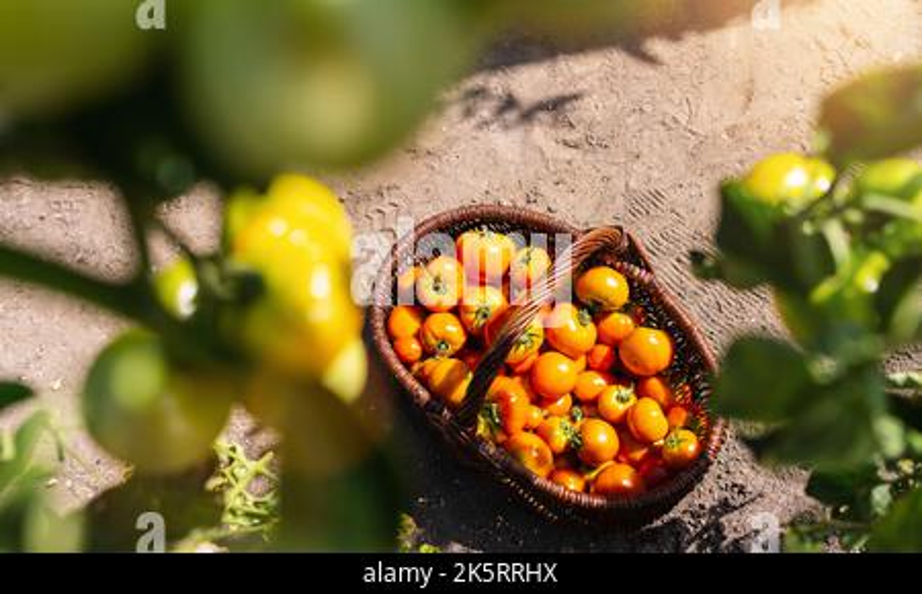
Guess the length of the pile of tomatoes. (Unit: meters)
0.39 m
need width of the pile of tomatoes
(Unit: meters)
0.24 m
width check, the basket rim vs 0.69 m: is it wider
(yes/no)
No
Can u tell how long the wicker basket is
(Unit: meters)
0.41 m
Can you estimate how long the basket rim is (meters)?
0.41 m
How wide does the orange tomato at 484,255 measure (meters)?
0.07 m
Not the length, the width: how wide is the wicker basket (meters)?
0.29 m
